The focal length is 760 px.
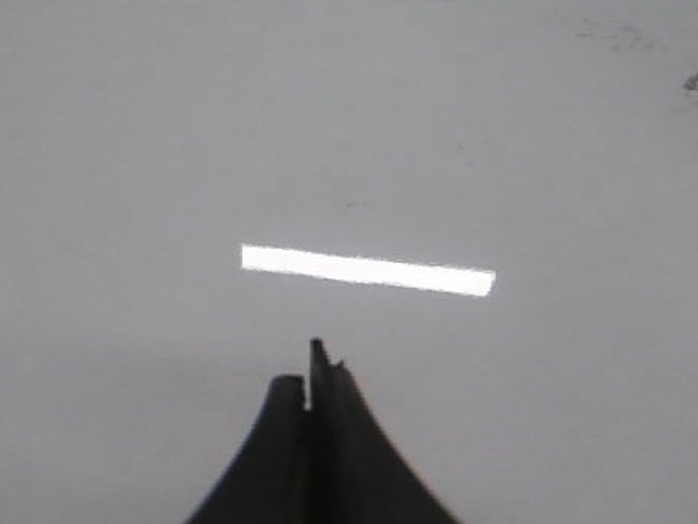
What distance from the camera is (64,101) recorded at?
32.9 centimetres

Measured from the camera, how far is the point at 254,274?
329 mm

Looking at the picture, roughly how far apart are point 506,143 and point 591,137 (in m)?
0.037

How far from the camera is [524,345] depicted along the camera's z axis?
0.335m

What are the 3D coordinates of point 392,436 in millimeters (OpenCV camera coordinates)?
(18, 73, 330)

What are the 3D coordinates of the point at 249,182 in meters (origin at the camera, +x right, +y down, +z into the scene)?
(-0.044, -0.035, 0.332)

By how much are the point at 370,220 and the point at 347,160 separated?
28mm

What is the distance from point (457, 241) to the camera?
336mm

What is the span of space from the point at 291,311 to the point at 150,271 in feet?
0.209

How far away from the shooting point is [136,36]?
333mm

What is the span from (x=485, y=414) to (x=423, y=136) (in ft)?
0.400

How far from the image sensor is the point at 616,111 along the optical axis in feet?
1.127

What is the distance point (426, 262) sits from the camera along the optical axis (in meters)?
0.334

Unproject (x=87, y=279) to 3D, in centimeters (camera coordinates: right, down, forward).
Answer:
(-11.2, 0.7, 32.5)

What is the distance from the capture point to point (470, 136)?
339 mm

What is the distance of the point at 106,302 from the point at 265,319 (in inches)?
2.70

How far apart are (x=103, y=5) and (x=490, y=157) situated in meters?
0.185

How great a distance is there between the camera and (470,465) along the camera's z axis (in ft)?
1.083
